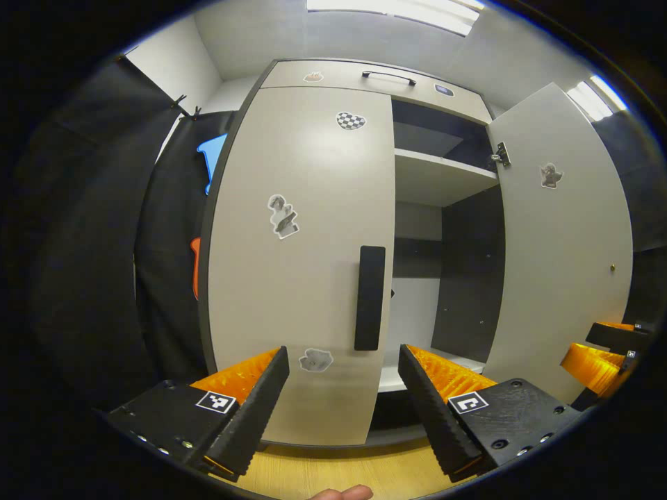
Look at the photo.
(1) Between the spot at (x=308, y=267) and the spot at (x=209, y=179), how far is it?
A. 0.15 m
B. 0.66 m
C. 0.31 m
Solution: B
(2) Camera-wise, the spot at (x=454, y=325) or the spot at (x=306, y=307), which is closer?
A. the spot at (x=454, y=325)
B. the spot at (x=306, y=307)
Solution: B
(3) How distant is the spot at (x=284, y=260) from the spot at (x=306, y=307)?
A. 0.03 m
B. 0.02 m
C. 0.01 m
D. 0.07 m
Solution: D
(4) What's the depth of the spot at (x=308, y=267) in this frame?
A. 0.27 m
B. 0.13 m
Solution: A
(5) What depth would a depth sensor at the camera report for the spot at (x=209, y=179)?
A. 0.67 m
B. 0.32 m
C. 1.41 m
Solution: A
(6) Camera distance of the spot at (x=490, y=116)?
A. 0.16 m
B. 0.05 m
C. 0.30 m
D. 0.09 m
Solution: C
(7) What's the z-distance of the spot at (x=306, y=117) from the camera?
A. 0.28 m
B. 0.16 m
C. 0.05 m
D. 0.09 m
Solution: A
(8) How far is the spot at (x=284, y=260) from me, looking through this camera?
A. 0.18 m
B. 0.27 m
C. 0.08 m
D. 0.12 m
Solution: B
